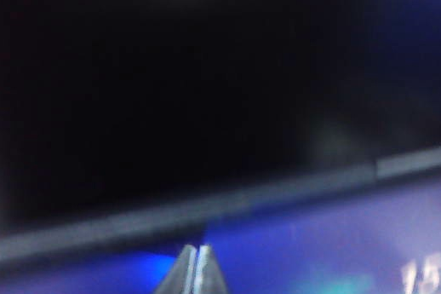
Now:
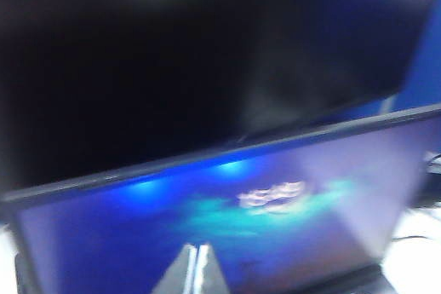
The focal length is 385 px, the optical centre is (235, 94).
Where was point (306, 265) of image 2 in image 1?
out of view
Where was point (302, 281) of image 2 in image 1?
out of view
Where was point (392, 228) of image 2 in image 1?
out of view
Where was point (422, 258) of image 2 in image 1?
out of view
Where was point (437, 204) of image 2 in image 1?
out of view
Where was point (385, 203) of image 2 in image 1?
out of view
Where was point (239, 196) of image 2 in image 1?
out of view
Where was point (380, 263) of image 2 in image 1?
out of view
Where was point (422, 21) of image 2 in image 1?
out of view
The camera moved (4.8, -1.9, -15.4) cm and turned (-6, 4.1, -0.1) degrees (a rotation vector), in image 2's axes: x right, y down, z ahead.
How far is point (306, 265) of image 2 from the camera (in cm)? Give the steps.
In image 1: out of view, so can't triangulate
Depth ≈ 39.0 cm
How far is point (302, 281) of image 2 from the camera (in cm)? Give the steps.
In image 1: out of view, so can't triangulate
Depth ≈ 40.6 cm
